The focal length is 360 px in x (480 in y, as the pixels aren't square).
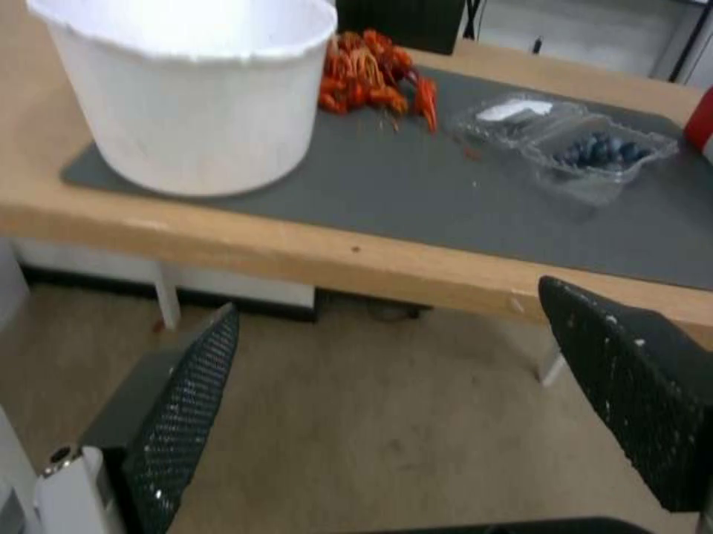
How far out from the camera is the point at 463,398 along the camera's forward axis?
1.134 metres

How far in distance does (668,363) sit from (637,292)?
0.268 meters

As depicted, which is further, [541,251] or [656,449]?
[541,251]

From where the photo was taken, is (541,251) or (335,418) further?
(335,418)

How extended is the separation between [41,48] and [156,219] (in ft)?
1.024

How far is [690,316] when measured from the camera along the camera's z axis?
0.276 m

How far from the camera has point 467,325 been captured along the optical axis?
133.0cm

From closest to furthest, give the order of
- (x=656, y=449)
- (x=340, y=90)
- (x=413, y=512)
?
1. (x=656, y=449)
2. (x=340, y=90)
3. (x=413, y=512)

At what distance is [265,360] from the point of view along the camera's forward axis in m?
1.094

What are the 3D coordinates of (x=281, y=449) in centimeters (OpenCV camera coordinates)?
(-18.9, 34.9, 94.0)

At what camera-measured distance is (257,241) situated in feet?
0.836

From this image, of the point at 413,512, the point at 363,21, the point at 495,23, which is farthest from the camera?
the point at 495,23

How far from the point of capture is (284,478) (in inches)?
35.39

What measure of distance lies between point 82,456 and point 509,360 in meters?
1.354

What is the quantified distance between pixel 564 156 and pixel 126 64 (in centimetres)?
43.0

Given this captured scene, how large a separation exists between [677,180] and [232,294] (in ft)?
3.532

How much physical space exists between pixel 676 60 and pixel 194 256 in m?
3.495

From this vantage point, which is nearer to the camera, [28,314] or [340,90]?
[340,90]

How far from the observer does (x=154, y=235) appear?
0.815 feet

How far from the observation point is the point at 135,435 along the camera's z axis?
6.8cm

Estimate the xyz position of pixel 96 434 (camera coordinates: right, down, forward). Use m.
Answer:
(-0.050, 0.024, 0.069)

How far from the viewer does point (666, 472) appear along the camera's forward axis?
0.232 feet

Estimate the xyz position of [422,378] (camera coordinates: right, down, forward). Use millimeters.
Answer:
(216, 257, 1155)
